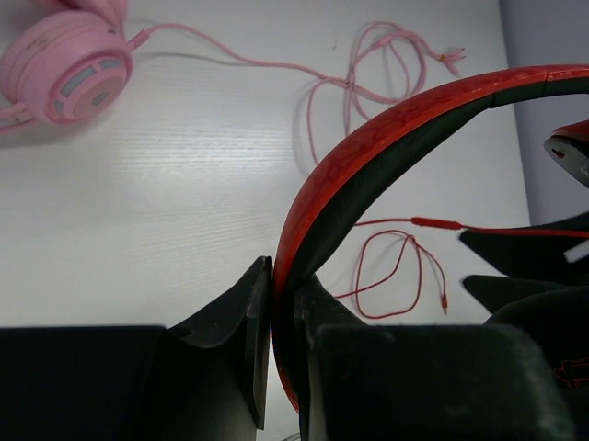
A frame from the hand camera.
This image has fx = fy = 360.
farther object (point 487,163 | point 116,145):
Point 487,163.
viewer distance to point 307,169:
19 inches.
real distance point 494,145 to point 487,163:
2 inches.
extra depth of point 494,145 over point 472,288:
17 inches.
